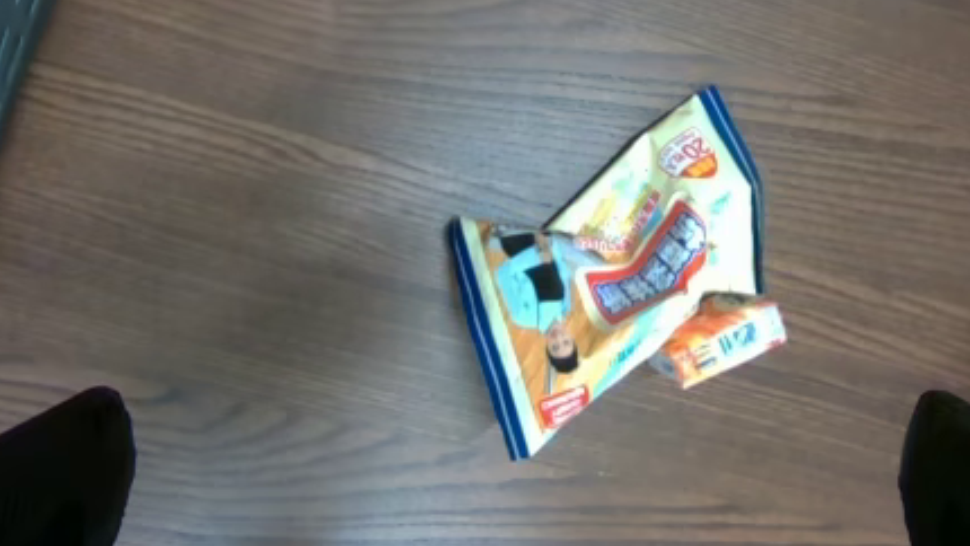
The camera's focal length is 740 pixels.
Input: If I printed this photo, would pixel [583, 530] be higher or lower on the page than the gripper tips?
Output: lower
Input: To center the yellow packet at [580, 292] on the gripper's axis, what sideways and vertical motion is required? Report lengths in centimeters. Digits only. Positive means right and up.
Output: 4.2, -17.2
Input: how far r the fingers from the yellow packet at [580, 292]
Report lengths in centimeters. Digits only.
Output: 32.7
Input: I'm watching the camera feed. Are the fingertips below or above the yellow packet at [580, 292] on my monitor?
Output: below
